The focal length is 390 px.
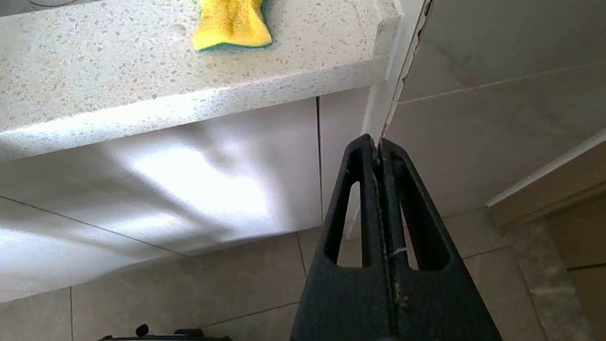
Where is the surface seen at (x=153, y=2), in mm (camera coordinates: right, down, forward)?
(-122, -138, 331)

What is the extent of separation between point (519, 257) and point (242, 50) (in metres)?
1.16

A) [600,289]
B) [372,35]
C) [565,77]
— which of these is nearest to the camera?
[372,35]

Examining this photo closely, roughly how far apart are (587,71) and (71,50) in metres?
0.48

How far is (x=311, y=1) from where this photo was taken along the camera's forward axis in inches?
12.58

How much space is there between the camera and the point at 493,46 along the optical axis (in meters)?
0.29

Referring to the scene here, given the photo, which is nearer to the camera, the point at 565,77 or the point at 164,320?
the point at 565,77

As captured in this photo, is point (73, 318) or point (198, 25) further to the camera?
point (73, 318)

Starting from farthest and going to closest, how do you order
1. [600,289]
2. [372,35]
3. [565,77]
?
[600,289]
[565,77]
[372,35]

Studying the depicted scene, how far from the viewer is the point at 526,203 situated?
3.385 feet

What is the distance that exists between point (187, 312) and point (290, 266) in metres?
0.31

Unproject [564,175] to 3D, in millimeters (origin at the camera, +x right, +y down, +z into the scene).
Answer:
(594, 11, 835)

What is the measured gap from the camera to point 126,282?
1.18 metres

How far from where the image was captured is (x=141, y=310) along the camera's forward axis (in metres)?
1.16

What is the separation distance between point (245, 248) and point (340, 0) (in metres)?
0.97

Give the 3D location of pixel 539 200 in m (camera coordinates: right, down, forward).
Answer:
(0.620, 0.080, 0.973)

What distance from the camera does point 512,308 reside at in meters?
1.11

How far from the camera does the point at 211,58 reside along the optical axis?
0.31 meters

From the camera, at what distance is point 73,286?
1.19m

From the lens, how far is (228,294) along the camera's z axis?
3.771 ft

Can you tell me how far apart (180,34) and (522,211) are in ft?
3.44

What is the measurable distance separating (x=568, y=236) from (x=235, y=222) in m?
0.91

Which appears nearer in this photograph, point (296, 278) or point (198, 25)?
point (198, 25)
